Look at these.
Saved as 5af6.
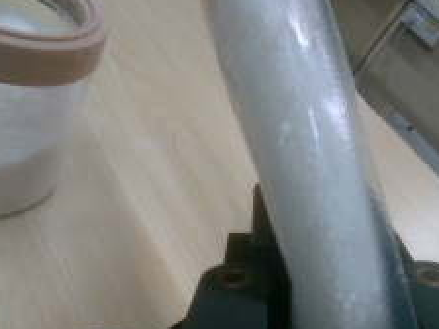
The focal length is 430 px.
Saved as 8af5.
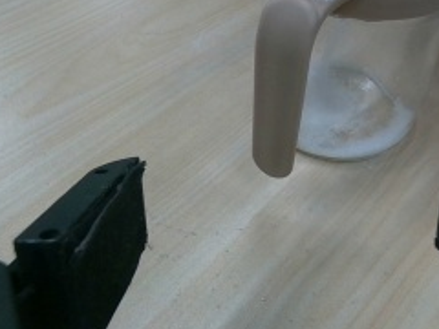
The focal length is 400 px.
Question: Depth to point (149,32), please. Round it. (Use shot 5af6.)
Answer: 16 inches

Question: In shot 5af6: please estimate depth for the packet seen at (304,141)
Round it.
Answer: 3 inches

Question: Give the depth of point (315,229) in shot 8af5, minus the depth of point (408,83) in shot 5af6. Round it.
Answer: -41 inches

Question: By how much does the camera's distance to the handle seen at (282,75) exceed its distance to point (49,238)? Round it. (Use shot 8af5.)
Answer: 2 inches

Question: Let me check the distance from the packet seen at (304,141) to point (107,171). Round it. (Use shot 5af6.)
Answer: 8 inches

